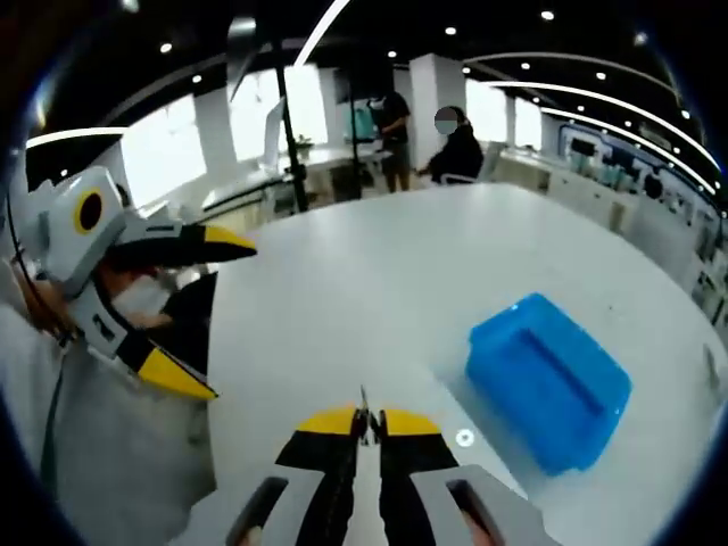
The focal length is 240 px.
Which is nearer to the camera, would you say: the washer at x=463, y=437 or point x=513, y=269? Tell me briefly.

That would be the washer at x=463, y=437.

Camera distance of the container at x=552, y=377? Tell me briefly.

Depth: 199 millimetres.

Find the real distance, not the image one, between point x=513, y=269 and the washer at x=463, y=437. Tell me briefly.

Looks like 309 millimetres.

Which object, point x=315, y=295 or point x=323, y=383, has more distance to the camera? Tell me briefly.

Point x=315, y=295, I'd say.

